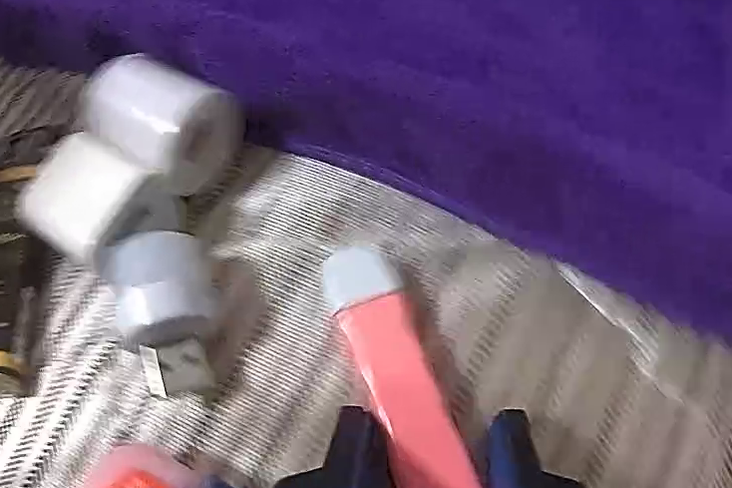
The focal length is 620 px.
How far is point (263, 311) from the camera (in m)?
0.140
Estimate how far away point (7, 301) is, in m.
0.128
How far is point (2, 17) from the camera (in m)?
0.154
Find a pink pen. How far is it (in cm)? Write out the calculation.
Pixel: (432, 472)
Endpoints: (390, 458), (457, 432)
Size in pixels = √((457 - 390)² + (458 - 432)²) = 72 px
True size ≈ 1.4 cm
Depth = focal length × true size / size in pixels = 620 × 1.4 / 72 = 12.1 cm
